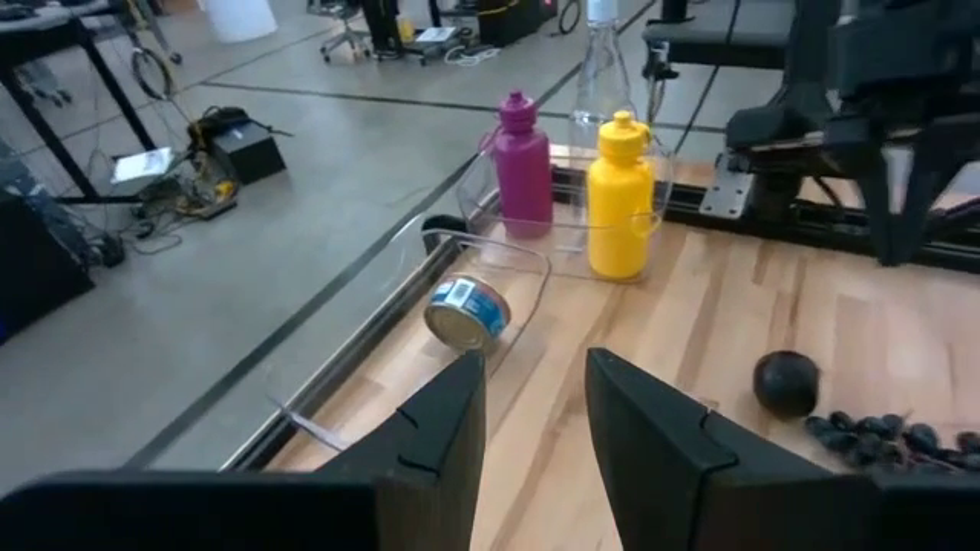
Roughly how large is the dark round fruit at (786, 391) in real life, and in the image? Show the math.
Actual span ≈ 5.6 cm
Edge pixels: (786, 351), (786, 417)
Span in the image = 417 − 351 = 66 px
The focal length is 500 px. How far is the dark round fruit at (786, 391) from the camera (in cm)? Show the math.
Distance from the camera = focal length × actual span ÷ span in the image = 500 × 5.6 ÷ 66 = 42.4 cm
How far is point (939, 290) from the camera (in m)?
0.530
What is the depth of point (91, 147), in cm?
343.6
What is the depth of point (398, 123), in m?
3.418
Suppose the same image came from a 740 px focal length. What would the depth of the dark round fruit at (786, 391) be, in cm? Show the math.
Distance from the camera = focal length × actual span ÷ span in the image = 740 × 5.6 ÷ 66 = 62.8 cm
